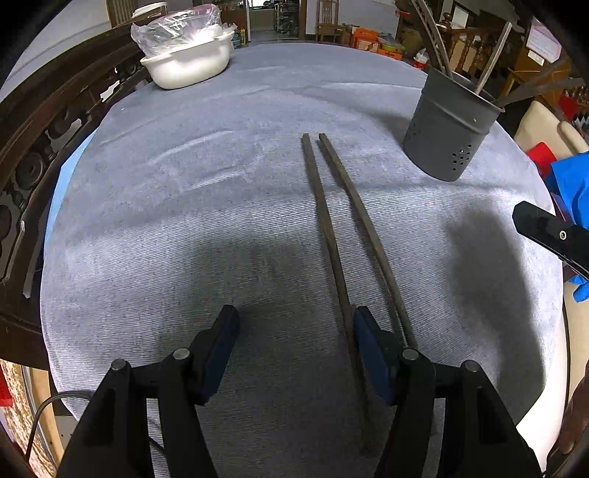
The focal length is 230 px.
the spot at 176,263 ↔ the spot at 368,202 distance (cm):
15.5
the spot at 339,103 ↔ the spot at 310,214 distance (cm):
20.4
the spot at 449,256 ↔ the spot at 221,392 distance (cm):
19.3
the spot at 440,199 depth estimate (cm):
18.1
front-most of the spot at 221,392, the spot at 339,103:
spot at 221,392
